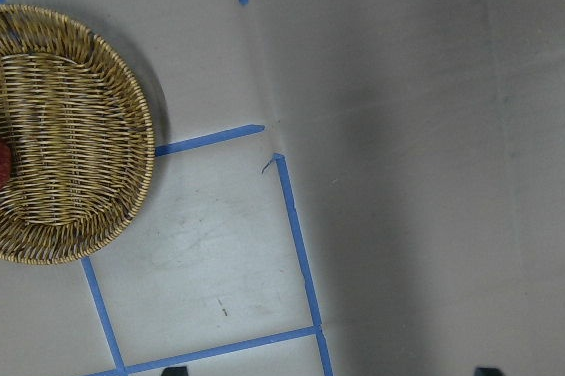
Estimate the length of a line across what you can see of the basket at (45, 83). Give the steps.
Physical size ≈ 24.0 cm
Edge pixels: (57, 13), (57, 262)
Apparent size = 262 − 13 = 249 px
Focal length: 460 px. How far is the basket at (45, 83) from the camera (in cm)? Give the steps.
Depth = focal length × physical size / apparent size = 460 × 24.0 / 249 = 44.3 cm
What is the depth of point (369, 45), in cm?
46.7
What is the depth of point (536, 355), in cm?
53.7
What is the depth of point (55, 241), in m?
0.491
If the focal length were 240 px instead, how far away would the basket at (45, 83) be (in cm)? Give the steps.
Depth = focal length × physical size / apparent size = 240 × 24.0 / 249 = 23.1 cm
